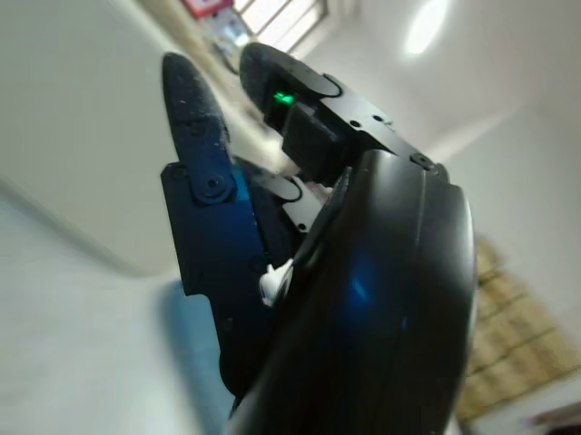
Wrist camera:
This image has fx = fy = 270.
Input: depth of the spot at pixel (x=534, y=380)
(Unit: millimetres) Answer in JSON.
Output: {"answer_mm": 2629}
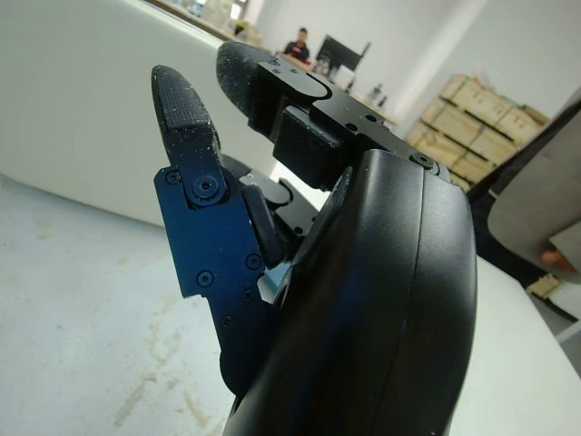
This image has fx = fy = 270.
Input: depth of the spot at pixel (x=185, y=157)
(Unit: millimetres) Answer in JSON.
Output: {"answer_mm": 71}
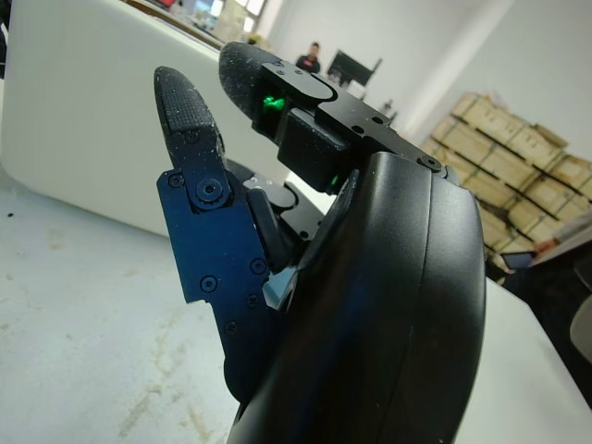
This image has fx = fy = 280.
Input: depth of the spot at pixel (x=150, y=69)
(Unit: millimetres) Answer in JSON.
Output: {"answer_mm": 167}
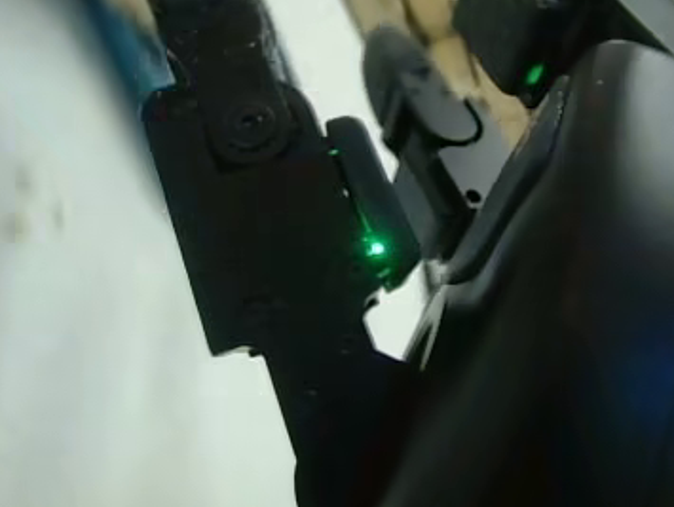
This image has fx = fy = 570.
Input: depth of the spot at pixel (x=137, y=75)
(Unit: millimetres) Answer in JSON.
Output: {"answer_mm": 223}
